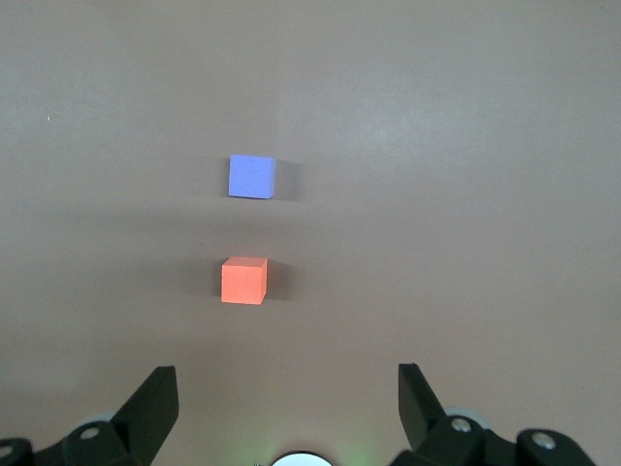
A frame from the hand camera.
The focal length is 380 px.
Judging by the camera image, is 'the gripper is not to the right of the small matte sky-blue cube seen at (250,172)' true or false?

False.

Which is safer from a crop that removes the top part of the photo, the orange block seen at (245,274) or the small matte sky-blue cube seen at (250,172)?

The orange block.

